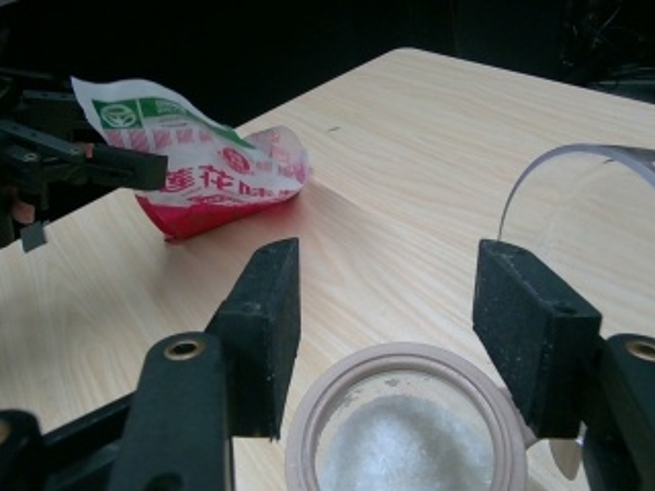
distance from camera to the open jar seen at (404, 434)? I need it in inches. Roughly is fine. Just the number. 7
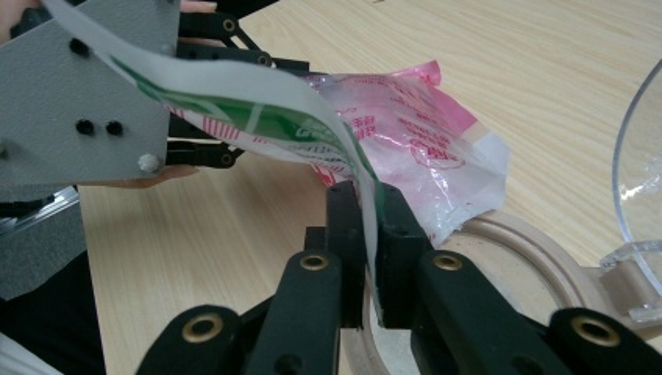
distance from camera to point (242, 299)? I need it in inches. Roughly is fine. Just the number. 9
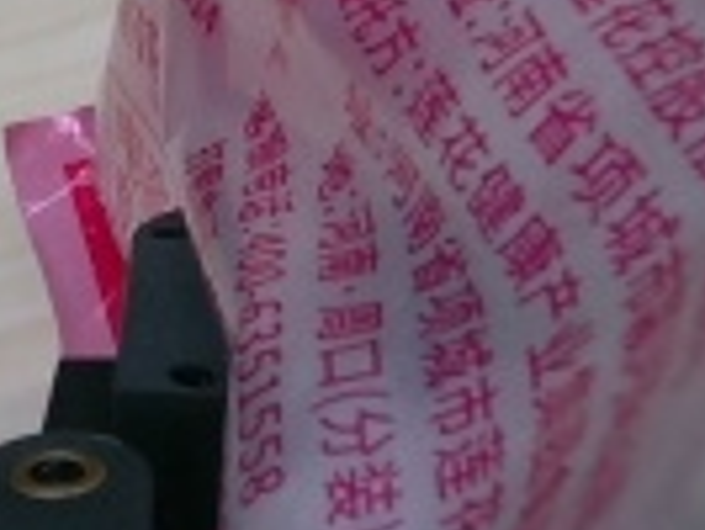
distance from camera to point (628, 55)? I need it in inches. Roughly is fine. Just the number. 3
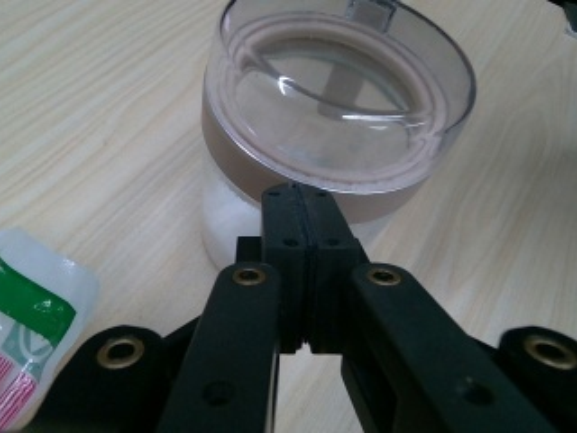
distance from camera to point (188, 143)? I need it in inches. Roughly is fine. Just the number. 9
